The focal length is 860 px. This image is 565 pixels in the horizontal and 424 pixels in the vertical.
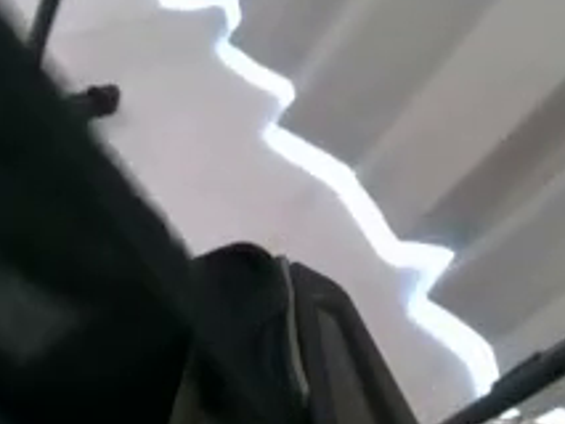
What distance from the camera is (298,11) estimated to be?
1.485 metres

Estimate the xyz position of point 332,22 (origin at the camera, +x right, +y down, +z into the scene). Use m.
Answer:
(0.075, -0.303, 1.447)

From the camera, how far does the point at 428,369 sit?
138.7cm

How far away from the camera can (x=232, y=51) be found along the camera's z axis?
158.7 centimetres

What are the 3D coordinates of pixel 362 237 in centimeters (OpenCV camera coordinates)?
(13.0, 4.5, 148.2)

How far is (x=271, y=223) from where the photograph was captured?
1.409 metres

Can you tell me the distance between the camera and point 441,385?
137.8 centimetres

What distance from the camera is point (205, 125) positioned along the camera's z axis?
1460mm

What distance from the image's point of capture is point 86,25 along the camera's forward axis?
4.819ft

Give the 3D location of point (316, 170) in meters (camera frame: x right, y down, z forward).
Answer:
(0.054, -0.068, 1.514)

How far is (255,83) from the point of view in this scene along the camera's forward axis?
5.138 feet

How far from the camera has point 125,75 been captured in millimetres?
1447
